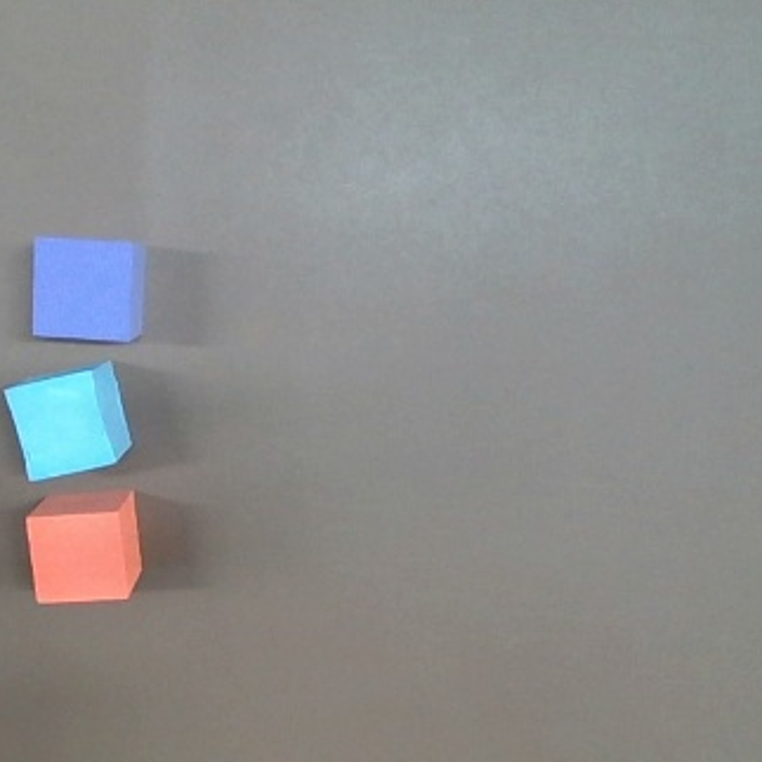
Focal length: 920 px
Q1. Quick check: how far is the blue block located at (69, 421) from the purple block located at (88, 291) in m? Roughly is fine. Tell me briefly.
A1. Somewhere around 0.08 metres.

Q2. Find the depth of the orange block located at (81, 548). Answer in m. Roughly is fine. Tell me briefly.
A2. 0.60 metres or so.

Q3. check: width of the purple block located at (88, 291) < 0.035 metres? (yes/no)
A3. no

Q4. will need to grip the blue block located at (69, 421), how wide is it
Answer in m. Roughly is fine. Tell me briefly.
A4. Something like 0.07 metres.

